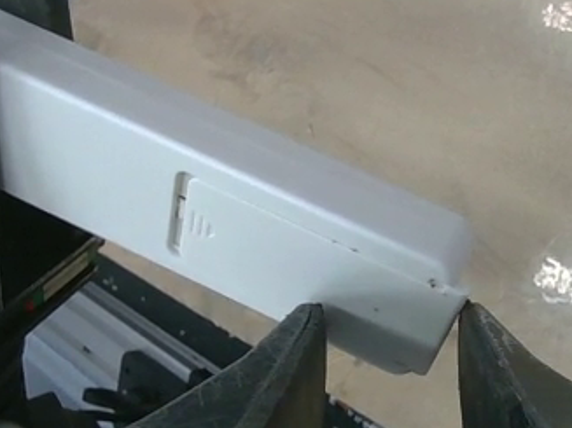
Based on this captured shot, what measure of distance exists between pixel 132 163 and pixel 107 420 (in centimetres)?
41.1

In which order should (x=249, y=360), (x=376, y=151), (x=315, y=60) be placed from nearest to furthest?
(x=249, y=360)
(x=376, y=151)
(x=315, y=60)

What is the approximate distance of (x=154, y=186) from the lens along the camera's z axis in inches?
5.94

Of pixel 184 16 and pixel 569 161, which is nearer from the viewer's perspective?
pixel 569 161

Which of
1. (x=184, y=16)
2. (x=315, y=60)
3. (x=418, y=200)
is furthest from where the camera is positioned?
(x=184, y=16)

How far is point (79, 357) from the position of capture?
0.58 meters

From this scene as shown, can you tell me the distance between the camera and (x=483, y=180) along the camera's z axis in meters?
0.32

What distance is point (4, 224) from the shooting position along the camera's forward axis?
0.20 meters

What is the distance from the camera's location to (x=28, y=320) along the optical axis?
20.8cm

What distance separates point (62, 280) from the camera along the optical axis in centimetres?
21.1

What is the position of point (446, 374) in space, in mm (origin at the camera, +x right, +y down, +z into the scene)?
(81, 82, 340)

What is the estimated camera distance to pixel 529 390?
89mm

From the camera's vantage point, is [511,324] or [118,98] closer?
[118,98]

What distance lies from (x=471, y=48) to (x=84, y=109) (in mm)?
226

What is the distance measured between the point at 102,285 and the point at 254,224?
0.45 m

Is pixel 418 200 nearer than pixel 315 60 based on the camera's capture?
Yes

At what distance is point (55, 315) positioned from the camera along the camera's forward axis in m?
0.61

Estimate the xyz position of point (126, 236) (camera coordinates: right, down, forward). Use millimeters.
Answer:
(-35, 5, 162)

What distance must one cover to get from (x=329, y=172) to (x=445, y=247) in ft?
0.10

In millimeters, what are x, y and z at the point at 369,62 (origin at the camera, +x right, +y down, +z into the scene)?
(45, -81, 369)

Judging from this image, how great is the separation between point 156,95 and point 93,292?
451 mm

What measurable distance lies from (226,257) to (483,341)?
62mm

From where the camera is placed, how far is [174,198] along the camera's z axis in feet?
0.49
